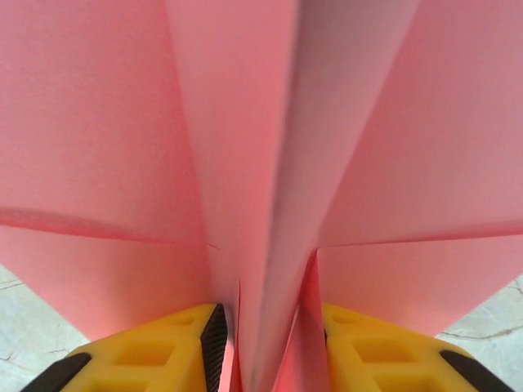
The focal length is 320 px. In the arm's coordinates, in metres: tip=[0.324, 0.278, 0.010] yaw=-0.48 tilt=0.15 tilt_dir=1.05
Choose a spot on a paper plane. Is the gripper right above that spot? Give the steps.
Paper plane: at (245, 122)
Where the gripper would land: (262, 318)
Offset right in the picture ≈ -0.003 m
Offset up in the picture ≈ 0.056 m
Picture right, in the arm's axes = (cos(yaw), sin(yaw)) = (cos(-0.48), sin(-0.48)) = (0.887, -0.462)
Picture up, in the arm's axes = (-sin(yaw), cos(yaw)) = (0.462, 0.887)
Move = offset right × picture right + offset up × picture up = -0.003 × (0.887, -0.462) + 0.056 × (0.462, 0.887) = (0.023, 0.051) m
Target = tip + move = (0.324, 0.278) + (0.023, 0.051) = (0.347, 0.329) m
Length of the move = √(0.023² + 0.051²) = 0.056 m
Lined up (within 0.02 m)? 0.056 ≥ 0.02, so no
